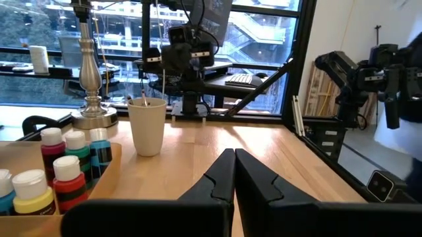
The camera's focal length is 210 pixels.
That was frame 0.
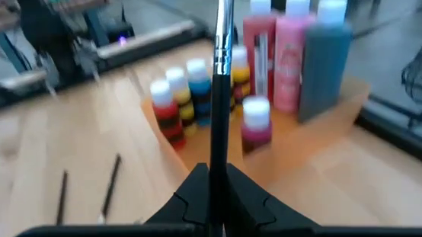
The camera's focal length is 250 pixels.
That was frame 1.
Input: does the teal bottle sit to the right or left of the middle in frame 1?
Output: Right.
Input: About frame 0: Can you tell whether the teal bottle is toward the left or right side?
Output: Left.
